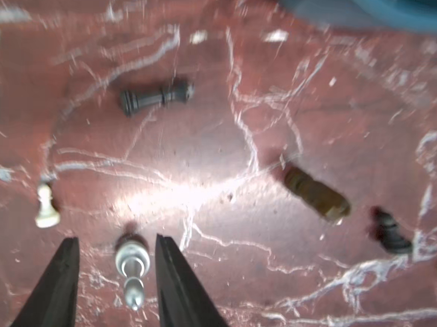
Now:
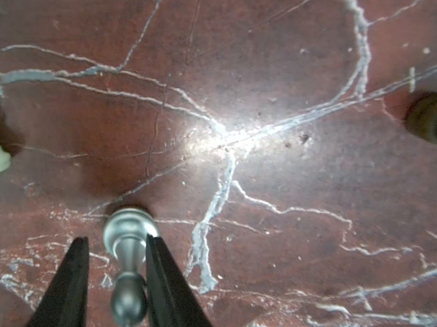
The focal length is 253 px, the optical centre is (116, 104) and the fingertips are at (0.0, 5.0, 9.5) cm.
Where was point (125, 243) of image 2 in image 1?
[129, 262]
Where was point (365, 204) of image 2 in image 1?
[276, 237]
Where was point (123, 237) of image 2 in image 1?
[128, 259]
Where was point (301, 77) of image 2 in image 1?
[221, 163]
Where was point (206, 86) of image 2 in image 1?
[171, 169]
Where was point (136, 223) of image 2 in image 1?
[136, 250]
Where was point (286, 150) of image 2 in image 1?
[221, 205]
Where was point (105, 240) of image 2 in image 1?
[116, 264]
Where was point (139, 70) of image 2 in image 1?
[133, 162]
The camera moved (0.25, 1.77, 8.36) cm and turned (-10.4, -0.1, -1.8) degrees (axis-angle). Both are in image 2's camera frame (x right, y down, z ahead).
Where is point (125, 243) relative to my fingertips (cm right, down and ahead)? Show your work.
In image 1: (129, 262)
Lens distortion: small, but non-square pixels can throw off triangulation
Depth ≈ 10.4 cm
Right of the camera ≈ 0.3 cm
Down from the camera ≈ 5.4 cm
From the fingertips = (right, down, depth) - fingertips = (0.3, 5.4, 10.4) - (0.0, 5.0, 9.5) = (0.3, 0.4, 0.9) cm
If I closed now, would that point be between the fingertips? maybe
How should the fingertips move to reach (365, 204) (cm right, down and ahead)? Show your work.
In image 1: (276, 237)
Lens distortion: small
With the camera's turn undone = (276, 237) rotated by (10.4, 0.1, 1.8) degrees = (261, 188)
Parallax in x = 261 - 365 = -104 px
Pixels from centre = 261 - 116 = 145 px
Depth = (focal length × move right - pixels from centre × move ahead) / parallax = (253 × 0.25 - 145 × 8.36) / (-104) = (63.25 - 1212.2) / (-104) = -1148.95 / (-104) = 11.0 cm
Right of the camera ≈ 10.9 cm
Down from the camera ≈ 4.1 cm
From the fingertips = (right, down, depth) - fingertips = (10.9, 4.1, 11.0) - (0.0, 5.0, 9.5) = (10.9, -0.9, 1.5) cm
If I closed now, would that point be between the fingertips? no
